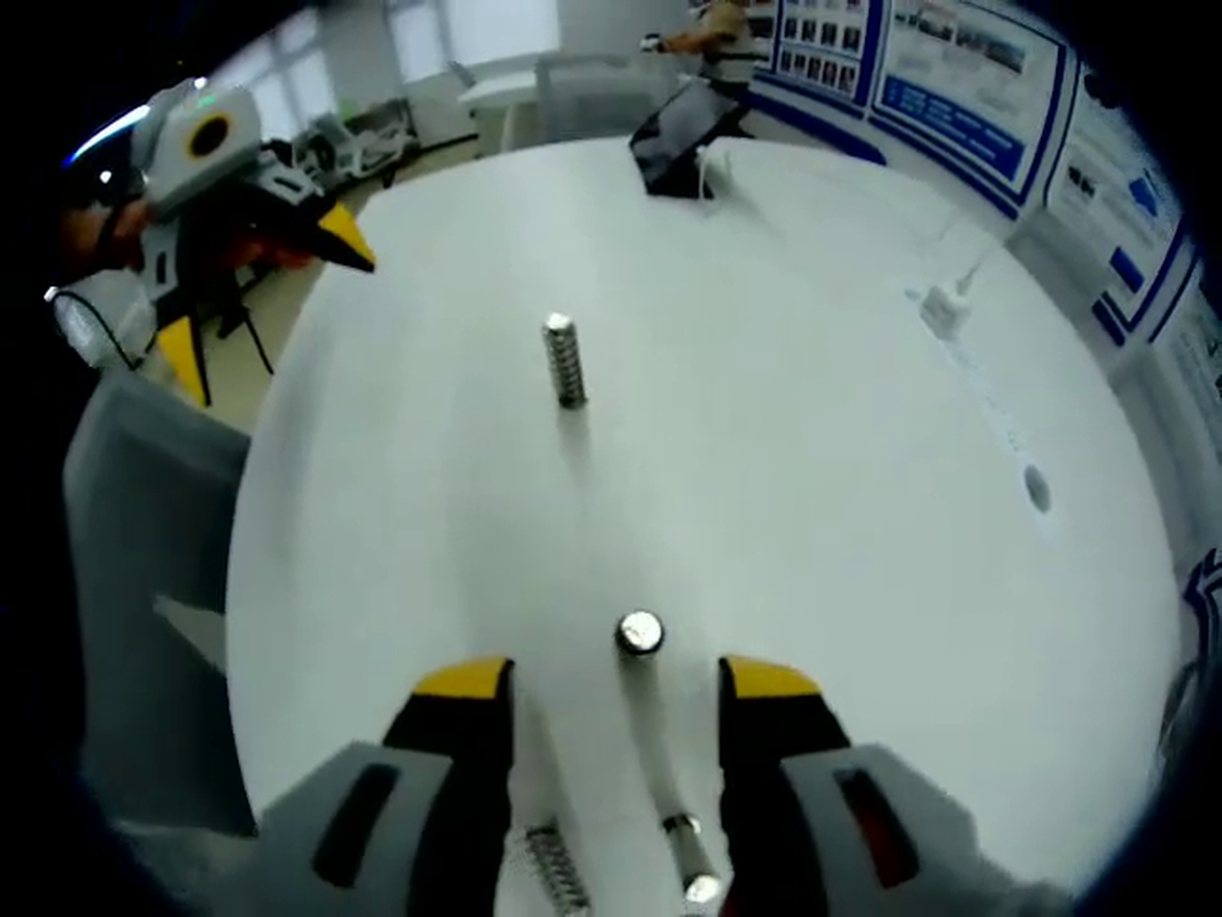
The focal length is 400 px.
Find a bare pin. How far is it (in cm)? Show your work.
Pixel: (638, 635)
Opposite edges: (615, 633), (663, 633)
Size in the image = 663 − 615 = 48 px
Actual size ≈ 1.4 cm
Distance from the camera = focal length × actual size ÷ size in the image = 400 × 1.4 ÷ 48 = 11.7 cm
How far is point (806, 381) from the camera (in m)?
0.225
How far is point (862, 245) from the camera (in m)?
0.319
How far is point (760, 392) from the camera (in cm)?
22.1
